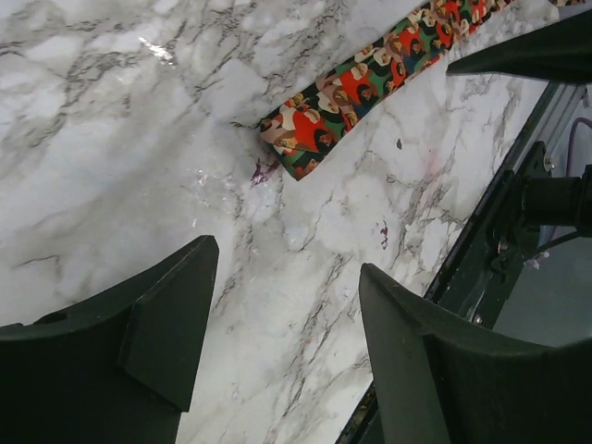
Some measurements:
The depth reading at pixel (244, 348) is 24 cm.
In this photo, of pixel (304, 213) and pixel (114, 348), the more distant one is pixel (304, 213).
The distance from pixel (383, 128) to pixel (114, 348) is 28 cm.
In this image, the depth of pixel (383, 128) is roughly 31 cm.
